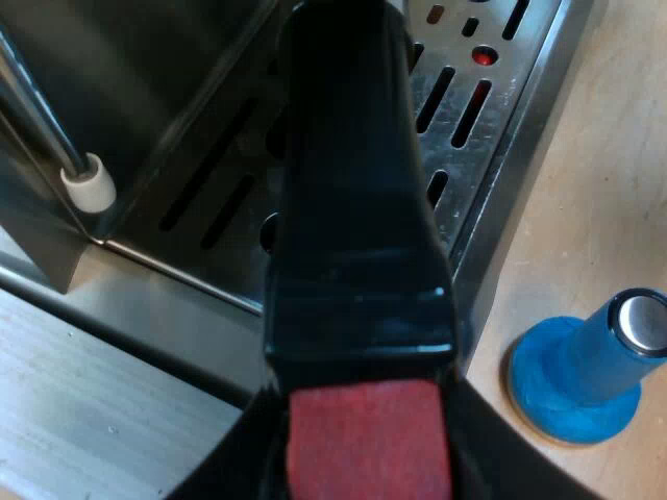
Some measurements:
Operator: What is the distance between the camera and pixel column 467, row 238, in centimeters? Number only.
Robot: 22.9
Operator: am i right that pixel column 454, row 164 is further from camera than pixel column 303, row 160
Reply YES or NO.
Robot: YES
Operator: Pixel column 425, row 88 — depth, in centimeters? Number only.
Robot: 25.8
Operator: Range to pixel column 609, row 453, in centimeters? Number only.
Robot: 24.7
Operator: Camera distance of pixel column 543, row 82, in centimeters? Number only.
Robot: 26.3
